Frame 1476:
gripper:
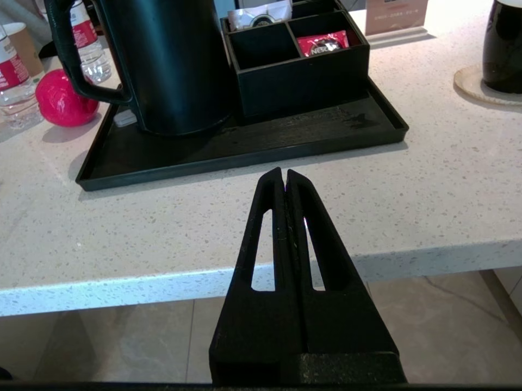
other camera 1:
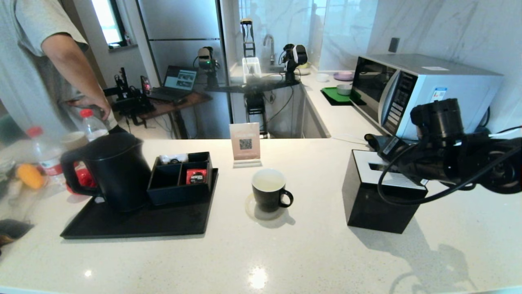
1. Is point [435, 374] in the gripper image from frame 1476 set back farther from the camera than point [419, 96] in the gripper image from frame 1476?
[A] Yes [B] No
A
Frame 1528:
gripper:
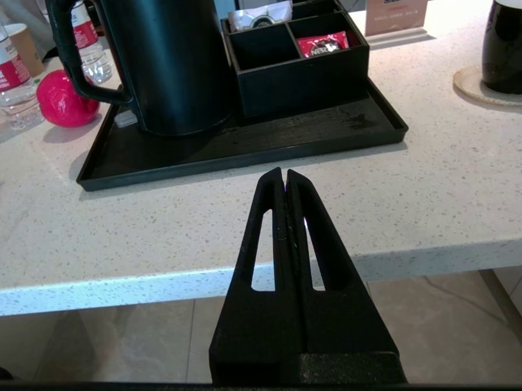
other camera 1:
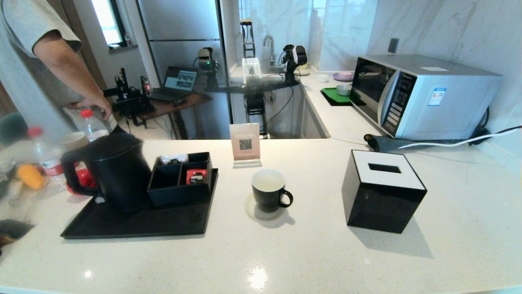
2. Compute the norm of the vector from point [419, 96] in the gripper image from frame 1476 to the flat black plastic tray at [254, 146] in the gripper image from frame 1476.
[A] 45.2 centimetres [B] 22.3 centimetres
B
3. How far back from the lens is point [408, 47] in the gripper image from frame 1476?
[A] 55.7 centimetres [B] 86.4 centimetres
A
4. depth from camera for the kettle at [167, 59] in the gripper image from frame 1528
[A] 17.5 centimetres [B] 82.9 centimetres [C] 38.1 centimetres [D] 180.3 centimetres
C
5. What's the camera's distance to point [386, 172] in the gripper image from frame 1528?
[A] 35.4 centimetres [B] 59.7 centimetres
A
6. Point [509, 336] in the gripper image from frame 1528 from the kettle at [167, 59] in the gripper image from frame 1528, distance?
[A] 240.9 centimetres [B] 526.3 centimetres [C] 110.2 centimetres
C
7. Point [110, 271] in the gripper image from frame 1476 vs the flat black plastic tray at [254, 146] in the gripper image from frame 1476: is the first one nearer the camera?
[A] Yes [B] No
A
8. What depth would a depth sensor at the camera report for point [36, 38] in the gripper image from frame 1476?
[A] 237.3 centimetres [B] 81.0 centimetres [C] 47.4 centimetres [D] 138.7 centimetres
B
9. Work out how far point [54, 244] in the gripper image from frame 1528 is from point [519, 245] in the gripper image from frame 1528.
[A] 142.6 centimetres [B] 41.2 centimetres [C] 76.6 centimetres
B
